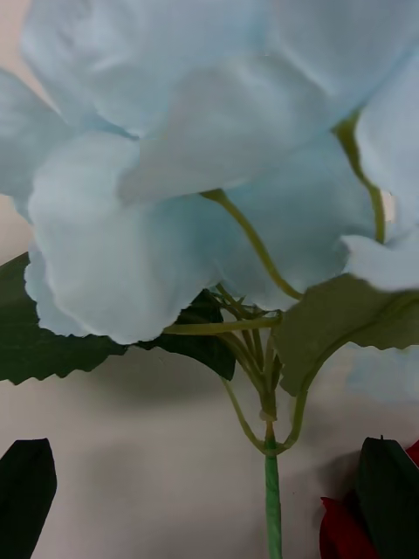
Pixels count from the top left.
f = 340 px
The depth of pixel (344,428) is 16 centimetres.
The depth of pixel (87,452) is 14 centimetres.
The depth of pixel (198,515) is 14 centimetres.
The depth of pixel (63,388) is 14 centimetres.
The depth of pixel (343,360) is 16 centimetres.
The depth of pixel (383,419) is 16 centimetres.
